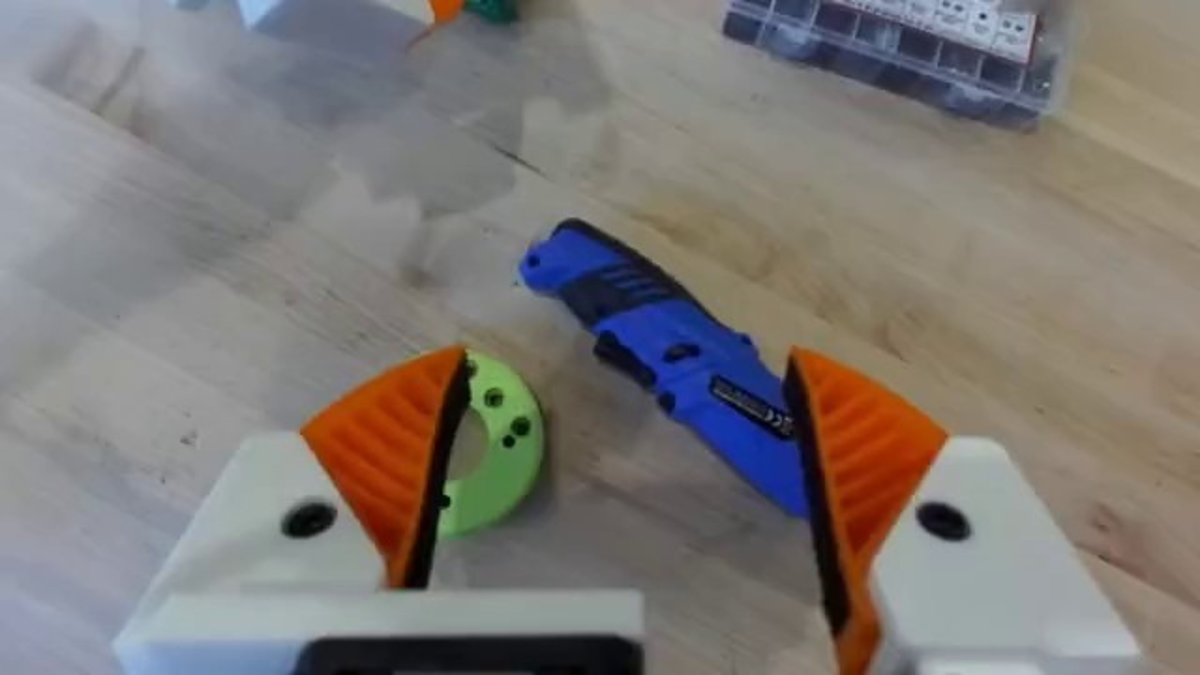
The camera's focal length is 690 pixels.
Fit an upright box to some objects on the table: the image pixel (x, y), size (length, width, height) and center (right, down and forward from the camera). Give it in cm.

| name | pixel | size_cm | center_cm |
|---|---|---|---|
| blue cordless screwdriver | [707, 375] | [17.2, 5.1, 4.4] | [3.8, 1.0, 33.9] |
| green plastic ring | [507, 471] | [8.6, 4.2, 1.8] | [-4.9, 5.5, 34.0] |

